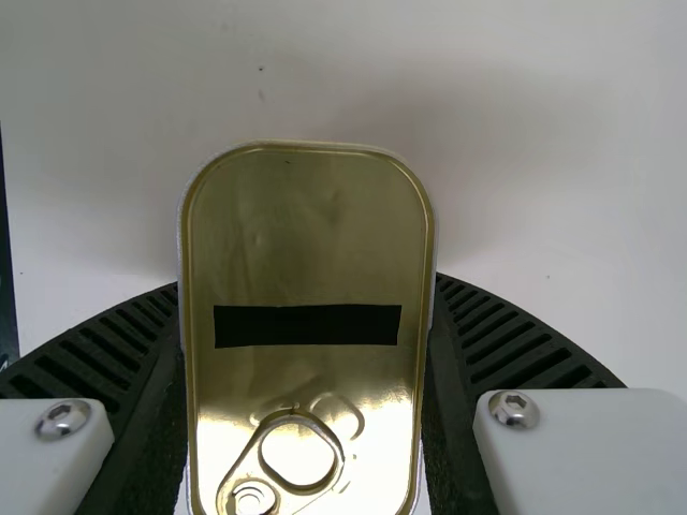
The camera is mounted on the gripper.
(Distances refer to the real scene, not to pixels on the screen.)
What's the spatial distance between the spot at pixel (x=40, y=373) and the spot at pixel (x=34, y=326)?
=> 91 millimeters.
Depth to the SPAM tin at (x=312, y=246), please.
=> 92 millimeters.
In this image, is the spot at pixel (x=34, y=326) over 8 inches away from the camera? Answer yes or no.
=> No.
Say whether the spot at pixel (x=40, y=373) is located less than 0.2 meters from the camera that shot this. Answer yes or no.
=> Yes.
